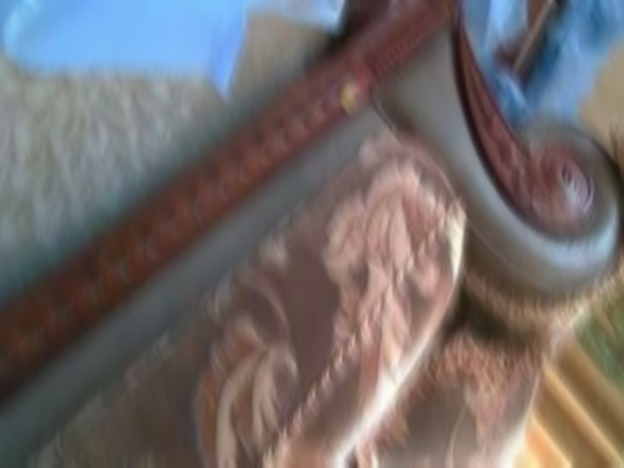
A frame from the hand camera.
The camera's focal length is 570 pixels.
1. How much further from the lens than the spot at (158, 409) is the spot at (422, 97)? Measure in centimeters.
About 30.9 cm
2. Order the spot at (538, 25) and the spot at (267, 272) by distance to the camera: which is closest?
The spot at (267, 272)
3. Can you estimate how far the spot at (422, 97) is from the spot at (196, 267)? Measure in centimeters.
About 43.6 cm
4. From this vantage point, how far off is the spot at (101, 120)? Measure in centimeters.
About 82.0 cm
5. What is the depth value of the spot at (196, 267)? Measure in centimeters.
About 83.4 cm
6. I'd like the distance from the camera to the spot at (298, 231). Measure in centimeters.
About 76.3 cm
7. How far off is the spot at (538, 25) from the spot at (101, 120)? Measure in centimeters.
About 114.3 cm
